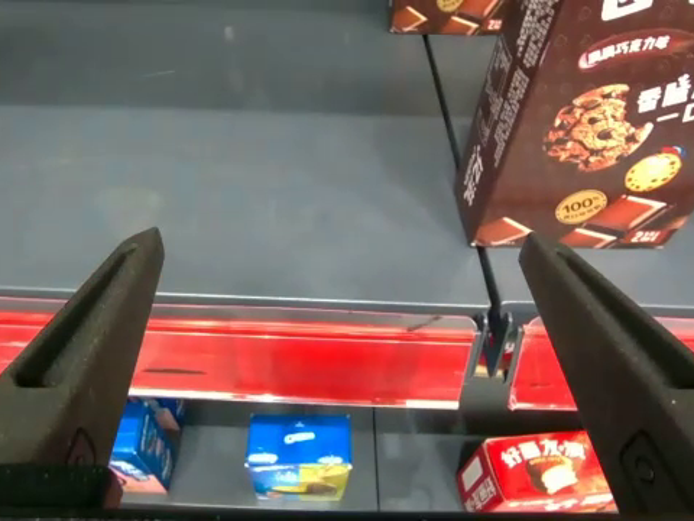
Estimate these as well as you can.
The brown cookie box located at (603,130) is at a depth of seventeen centimetres.
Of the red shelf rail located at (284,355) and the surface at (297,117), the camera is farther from the surface at (297,117).
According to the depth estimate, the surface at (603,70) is sixteen centimetres from the camera.
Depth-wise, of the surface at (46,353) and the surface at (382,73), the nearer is the surface at (46,353).
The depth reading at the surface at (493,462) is forty-six centimetres.
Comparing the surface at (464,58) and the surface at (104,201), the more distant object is the surface at (464,58).
